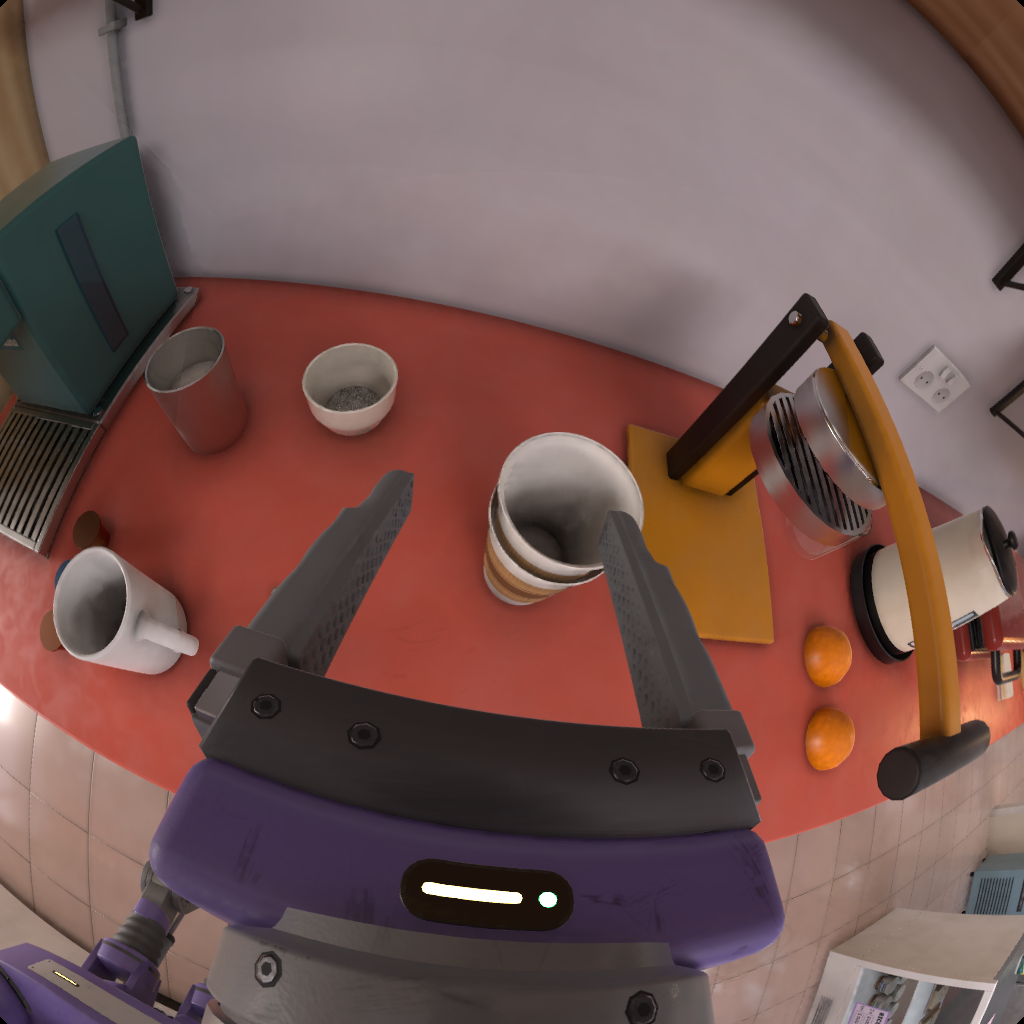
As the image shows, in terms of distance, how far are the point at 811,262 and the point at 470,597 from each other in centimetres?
52.3

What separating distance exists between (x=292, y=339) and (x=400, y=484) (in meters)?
0.402

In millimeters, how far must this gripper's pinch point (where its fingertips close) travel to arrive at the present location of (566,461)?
129

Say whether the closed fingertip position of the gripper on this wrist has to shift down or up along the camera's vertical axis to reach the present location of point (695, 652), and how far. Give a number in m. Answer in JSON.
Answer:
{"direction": "down", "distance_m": 0.035}

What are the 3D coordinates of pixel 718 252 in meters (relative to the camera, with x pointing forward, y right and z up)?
(0.385, 0.230, 0.289)

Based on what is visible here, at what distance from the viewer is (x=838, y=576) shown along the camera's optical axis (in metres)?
0.466

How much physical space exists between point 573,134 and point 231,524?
0.481 meters

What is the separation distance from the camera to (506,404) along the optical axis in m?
0.452

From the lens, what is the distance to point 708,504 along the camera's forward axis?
1.450 feet

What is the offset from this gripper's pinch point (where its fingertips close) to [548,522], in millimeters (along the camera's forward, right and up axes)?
(178, 31, -9)

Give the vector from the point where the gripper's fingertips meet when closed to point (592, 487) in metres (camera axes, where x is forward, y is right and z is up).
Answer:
(0.127, 0.057, 0.016)

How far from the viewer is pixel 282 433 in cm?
37.8

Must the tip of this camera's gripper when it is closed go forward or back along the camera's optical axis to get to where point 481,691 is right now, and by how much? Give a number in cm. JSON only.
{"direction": "forward", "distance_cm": 15.3}

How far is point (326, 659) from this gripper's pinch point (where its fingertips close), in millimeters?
96

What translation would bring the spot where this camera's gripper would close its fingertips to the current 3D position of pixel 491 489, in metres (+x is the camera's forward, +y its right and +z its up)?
(0.234, -0.018, 0.020)

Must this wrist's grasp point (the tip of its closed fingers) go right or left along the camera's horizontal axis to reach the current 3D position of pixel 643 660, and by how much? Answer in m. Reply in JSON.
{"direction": "right", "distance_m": 0.034}

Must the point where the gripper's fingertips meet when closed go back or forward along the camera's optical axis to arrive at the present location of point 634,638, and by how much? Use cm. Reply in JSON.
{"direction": "back", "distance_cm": 5.6}

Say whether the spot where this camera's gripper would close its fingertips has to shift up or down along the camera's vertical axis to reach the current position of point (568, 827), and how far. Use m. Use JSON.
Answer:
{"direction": "down", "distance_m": 0.040}

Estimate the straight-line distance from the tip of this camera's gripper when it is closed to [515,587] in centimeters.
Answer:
14.0

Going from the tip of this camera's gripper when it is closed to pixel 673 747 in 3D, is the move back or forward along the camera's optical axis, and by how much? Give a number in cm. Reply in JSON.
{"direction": "back", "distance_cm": 11.1}
